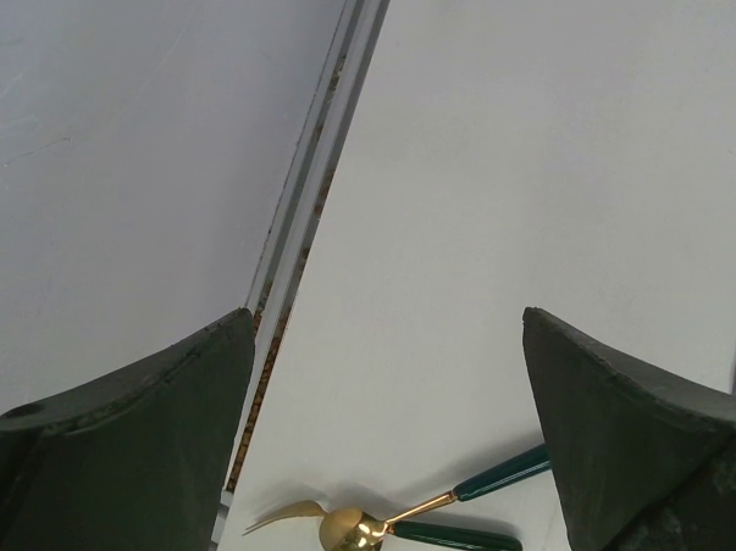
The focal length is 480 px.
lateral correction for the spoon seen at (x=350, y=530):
left
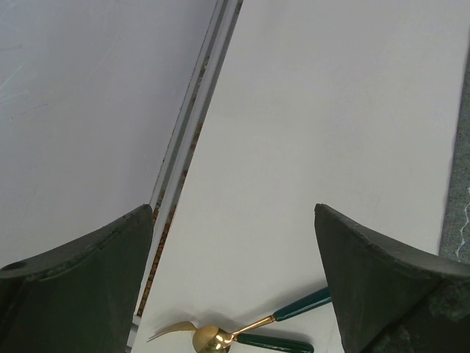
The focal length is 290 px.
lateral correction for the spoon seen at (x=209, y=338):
left
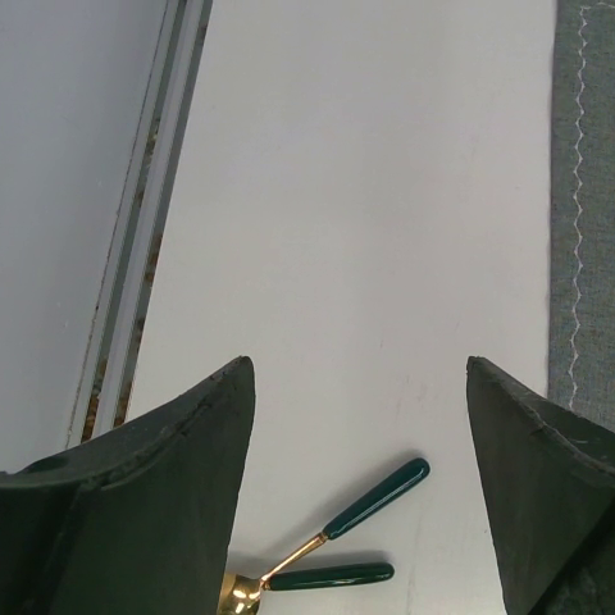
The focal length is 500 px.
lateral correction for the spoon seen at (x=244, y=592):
left
